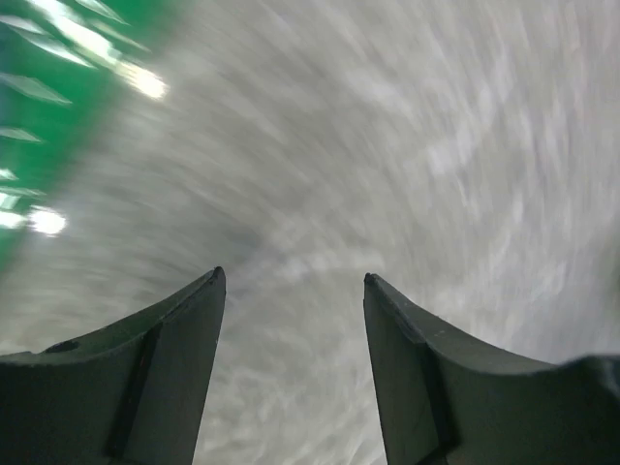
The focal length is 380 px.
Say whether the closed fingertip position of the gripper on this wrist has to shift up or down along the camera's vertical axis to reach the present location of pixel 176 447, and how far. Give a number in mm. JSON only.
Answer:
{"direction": "down", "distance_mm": 38}

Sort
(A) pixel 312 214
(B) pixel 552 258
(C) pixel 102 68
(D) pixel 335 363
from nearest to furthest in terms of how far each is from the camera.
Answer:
(C) pixel 102 68 < (A) pixel 312 214 < (D) pixel 335 363 < (B) pixel 552 258

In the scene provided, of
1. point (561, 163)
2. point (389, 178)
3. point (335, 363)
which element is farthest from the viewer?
point (561, 163)

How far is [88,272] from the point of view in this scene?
0.25 metres

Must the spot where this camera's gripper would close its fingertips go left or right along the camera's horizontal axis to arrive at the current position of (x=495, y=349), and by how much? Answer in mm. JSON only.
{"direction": "right", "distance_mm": 45}

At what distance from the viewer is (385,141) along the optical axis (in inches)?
12.51

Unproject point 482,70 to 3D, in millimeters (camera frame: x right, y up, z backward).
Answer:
(158, 150, -341)

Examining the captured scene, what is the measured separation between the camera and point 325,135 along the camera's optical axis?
0.962 feet

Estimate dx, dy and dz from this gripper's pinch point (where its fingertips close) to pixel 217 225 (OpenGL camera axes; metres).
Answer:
(-0.060, 0.025, -0.126)

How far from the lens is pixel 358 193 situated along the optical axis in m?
0.32

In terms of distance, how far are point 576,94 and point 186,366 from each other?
0.48 meters

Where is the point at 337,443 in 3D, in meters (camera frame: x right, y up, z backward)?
(0.030, -0.216, -0.390)

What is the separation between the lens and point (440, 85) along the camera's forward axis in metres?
0.33

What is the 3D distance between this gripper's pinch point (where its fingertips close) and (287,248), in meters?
0.16

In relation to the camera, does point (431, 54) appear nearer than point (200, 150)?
No

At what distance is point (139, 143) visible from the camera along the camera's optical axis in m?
0.24

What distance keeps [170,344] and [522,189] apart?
418mm

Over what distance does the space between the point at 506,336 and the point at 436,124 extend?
0.29m

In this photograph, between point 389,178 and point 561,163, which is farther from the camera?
point 561,163

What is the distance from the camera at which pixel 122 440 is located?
73 mm

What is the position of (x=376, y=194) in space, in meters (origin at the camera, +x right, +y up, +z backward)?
(0.058, 0.035, -0.328)

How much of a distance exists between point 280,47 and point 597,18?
35.2 centimetres

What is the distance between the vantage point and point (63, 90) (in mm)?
214

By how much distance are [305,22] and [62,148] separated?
0.18 metres

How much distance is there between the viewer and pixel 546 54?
0.37 m

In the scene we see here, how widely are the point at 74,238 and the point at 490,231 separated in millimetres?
381

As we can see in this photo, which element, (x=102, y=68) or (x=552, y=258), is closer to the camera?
(x=102, y=68)
